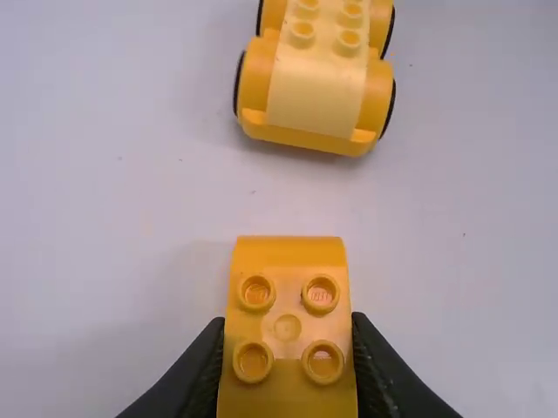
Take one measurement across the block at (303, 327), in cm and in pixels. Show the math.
Actual size ≈ 3.1 cm
Edge pixels: (225, 327), (350, 327)
Apparent size = 350 − 225 = 125 px
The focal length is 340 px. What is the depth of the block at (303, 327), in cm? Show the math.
Depth = focal length × actual size ÷ apparent size = 340 × 3.1 ÷ 125 = 8.4 cm
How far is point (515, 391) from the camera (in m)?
0.112
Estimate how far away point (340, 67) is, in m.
0.114
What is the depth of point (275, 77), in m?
0.116
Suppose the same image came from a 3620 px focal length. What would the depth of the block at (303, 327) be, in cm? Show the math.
Depth = focal length × actual size ÷ apparent size = 3620 × 3.1 ÷ 125 = 89.8 cm
